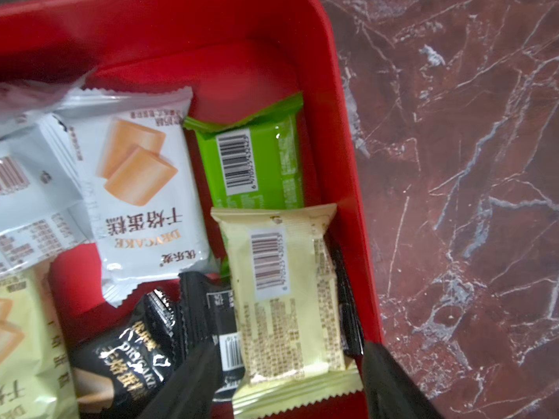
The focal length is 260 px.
<question>If the hand keeps moving straight where it points, how far until the fingertips are level with the cream barcode-up packet seen at (285, 291)? Use a full sentence.</question>
<answer>Ignoring sideways offset, the cream barcode-up packet seen at (285, 291) is ahead of the fingertips along the approach axis by 19 millimeters.</answer>
<question>How should I move — left/right, up/down — so the gripper aims at the cream barcode-up packet seen at (285, 291)? Use a full sentence.</question>
<answer>The end effector points straight at the cream barcode-up packet seen at (285, 291) after shifting 2 millimeters left and 10 millimeters up.</answer>
